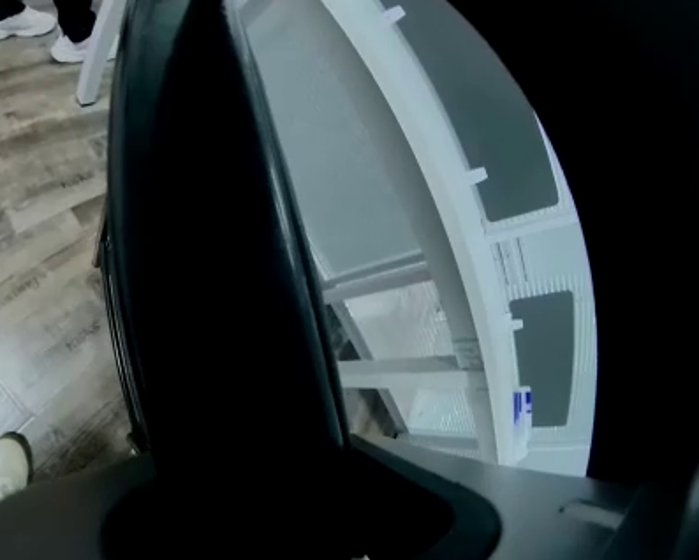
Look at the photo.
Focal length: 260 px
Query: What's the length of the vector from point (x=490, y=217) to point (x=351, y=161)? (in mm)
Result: about 515mm
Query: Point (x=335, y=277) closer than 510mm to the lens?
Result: no
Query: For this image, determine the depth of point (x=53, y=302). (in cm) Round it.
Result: about 40cm
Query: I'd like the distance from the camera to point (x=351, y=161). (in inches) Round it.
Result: about 38in
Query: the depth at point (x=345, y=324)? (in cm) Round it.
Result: about 136cm
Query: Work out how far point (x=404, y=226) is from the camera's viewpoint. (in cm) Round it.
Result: about 102cm
